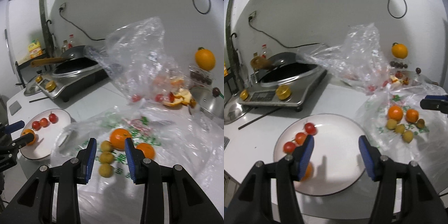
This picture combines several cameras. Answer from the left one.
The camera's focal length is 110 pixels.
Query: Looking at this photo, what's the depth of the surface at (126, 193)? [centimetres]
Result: The camera sees the surface at (126, 193) at a depth of 14.6cm.
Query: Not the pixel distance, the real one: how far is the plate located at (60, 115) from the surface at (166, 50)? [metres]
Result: The estimated distance from the surface at (166, 50) to the plate located at (60, 115) is 0.561m.
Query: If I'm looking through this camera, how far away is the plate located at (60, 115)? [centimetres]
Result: The plate located at (60, 115) lies at roughly 29.5cm from the camera.
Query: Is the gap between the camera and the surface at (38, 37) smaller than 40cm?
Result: no
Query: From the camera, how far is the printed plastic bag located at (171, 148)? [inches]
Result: Looking through the camera, the printed plastic bag located at (171, 148) is about 7.4in away.
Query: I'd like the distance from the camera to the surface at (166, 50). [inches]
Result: Relative to the camera, the surface at (166, 50) sits at a depth of 16.8in.
